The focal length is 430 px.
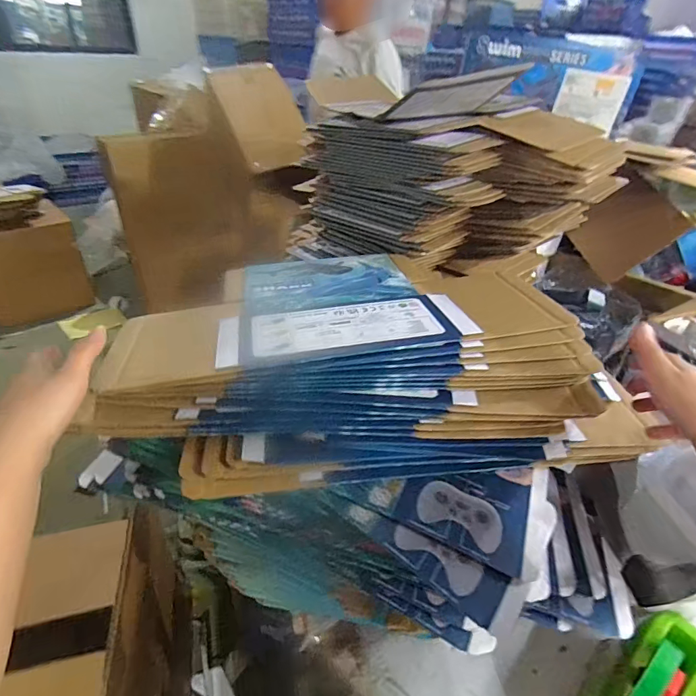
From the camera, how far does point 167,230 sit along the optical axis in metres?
2.14

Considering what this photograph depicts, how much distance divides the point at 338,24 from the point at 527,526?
167.2 cm

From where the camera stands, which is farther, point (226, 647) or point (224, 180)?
point (224, 180)

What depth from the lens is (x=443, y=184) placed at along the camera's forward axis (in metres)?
0.59

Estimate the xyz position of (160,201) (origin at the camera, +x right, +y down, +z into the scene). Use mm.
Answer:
(-890, -692, 2052)

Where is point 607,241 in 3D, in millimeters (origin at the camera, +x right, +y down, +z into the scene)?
(523, -214, 870)

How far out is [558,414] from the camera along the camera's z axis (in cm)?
36.1

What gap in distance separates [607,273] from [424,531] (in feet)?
2.45

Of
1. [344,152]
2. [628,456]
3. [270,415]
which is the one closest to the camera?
[270,415]

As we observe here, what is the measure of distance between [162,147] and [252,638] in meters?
1.92

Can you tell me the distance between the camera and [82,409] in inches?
15.35

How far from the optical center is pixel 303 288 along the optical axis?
51.9 cm

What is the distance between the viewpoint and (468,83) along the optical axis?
1.592 feet

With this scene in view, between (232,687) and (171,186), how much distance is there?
1.94 meters

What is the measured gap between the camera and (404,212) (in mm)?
602

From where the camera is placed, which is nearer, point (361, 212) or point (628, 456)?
point (628, 456)

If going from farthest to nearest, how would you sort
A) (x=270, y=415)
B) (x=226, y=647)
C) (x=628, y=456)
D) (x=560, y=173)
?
(x=226, y=647)
(x=560, y=173)
(x=628, y=456)
(x=270, y=415)

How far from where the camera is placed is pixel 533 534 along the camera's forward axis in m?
0.39

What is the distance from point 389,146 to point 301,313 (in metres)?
0.29

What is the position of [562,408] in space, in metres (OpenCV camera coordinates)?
(0.179, 0.051, 0.363)

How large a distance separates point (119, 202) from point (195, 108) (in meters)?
0.59

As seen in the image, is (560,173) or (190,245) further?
(190,245)

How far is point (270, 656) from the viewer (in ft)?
3.55
